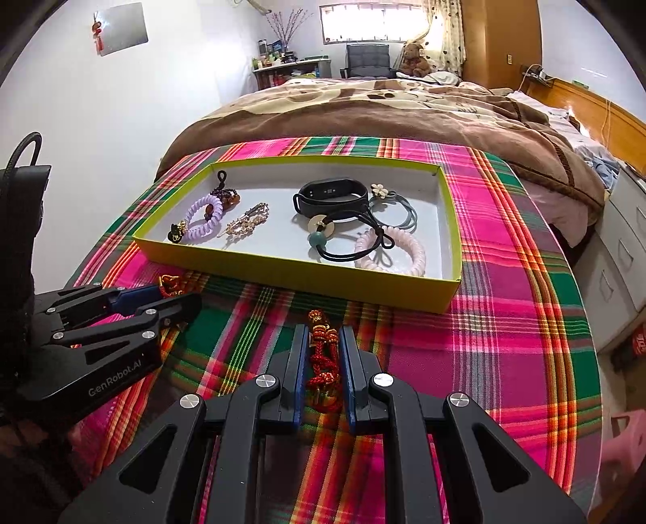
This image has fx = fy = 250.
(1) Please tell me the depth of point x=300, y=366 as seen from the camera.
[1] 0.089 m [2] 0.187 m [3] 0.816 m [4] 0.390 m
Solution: [1] 0.089 m
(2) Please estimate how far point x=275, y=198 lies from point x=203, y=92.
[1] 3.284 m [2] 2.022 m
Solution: [2] 2.022 m
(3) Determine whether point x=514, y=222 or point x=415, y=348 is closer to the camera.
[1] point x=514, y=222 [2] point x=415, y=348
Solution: [2] point x=415, y=348
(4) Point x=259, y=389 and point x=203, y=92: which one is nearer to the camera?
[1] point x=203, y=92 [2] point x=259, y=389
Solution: [2] point x=259, y=389
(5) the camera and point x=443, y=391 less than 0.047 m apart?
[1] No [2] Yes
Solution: [1] No
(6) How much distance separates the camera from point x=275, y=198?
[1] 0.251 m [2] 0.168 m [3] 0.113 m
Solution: [1] 0.251 m
